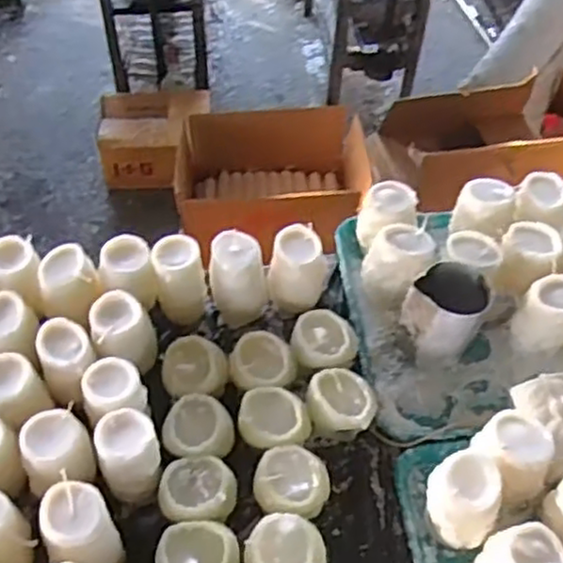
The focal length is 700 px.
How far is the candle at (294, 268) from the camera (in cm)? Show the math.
Edges: (298, 223), (298, 313)
Real span: about 11.5 cm
Span in the image = 313 - 223 = 90 px
Depth = focal length * real span / span in the image = 700 * 11.5 / 90 = 89.4 cm
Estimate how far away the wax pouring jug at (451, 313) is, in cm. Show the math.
Edges: (445, 261), (445, 364)
Real span: about 12.4 cm
Span in the image = 364 - 261 = 103 px
Depth = focal length * real span / span in the image = 700 * 12.4 / 103 = 84.3 cm
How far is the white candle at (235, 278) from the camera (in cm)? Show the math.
Edges: (227, 230), (244, 325)
Real span: about 12.4 cm
Span in the image = sqrt((244 - 227)^2 + (325 - 230)^2) = 97 px
Depth = focal length * real span / span in the image = 700 * 12.4 / 97 = 89.5 cm
